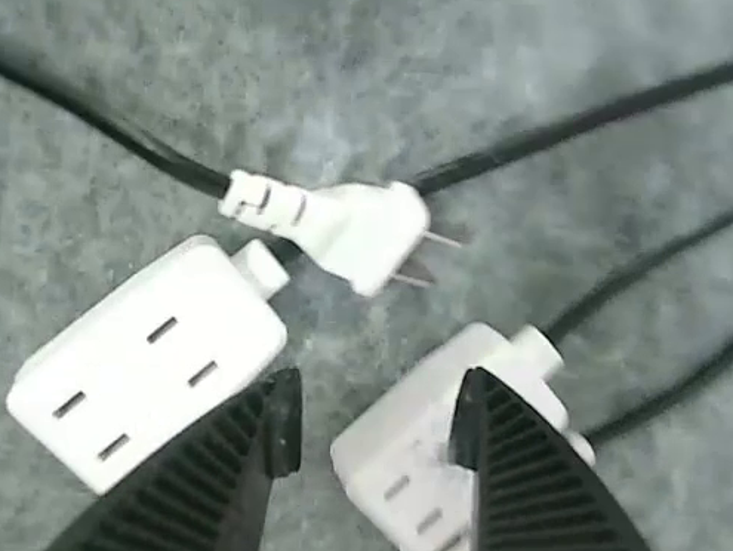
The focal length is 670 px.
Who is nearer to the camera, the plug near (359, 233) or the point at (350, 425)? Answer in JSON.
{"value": "plug near (359, 233)"}
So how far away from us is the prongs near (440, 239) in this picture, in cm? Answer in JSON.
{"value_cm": 15.5}
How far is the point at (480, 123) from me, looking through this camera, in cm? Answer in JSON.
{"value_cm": 15.1}
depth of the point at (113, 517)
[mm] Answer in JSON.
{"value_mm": 90}
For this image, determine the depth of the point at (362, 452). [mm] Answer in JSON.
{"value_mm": 147}
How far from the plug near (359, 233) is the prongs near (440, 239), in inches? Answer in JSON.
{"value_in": 1.0}
